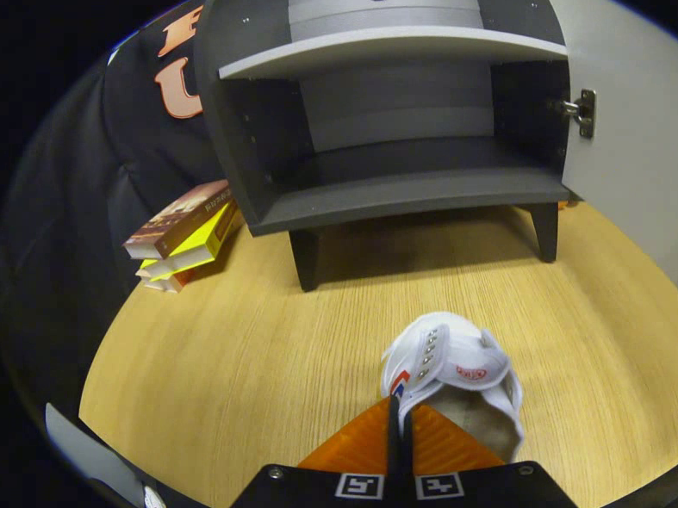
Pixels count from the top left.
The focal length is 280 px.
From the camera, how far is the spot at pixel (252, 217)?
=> Looks like 11.3 in.
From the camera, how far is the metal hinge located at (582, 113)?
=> Looks like 6.5 in.
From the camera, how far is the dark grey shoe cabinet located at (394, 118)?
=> Looks like 18.1 in.
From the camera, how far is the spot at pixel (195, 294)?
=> Looks like 16.5 in.
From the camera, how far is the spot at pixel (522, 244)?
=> Looks like 13.1 in.
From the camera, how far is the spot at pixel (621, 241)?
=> Looks like 10.9 in.
